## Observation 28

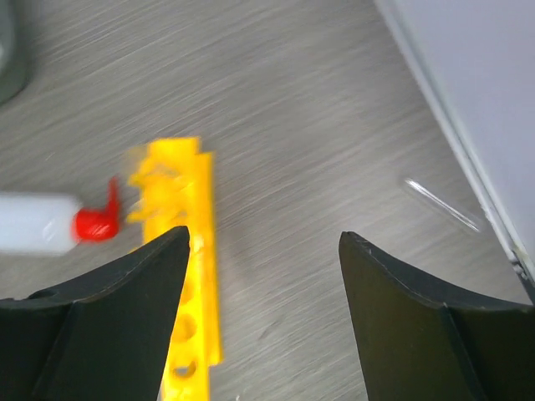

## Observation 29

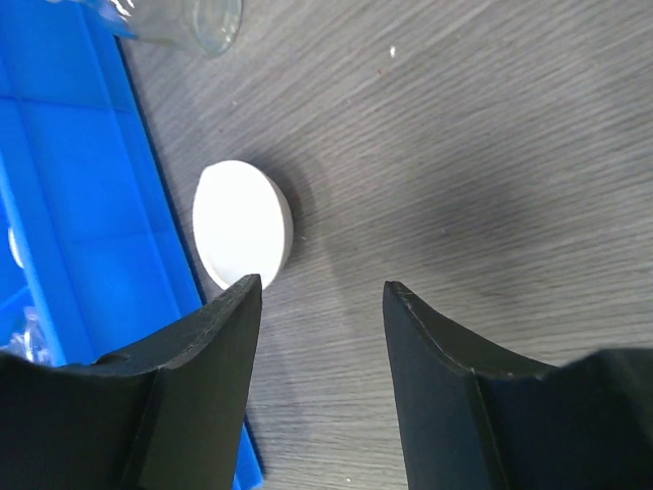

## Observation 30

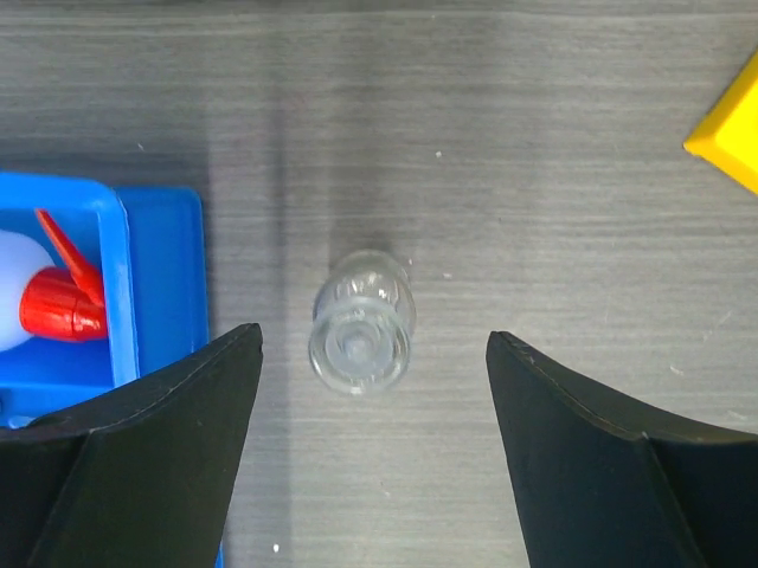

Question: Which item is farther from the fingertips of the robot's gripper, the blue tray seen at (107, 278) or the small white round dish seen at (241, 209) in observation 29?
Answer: the blue tray

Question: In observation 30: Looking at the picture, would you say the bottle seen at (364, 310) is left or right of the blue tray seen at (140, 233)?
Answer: right

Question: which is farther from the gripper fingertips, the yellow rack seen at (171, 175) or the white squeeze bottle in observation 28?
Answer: the white squeeze bottle

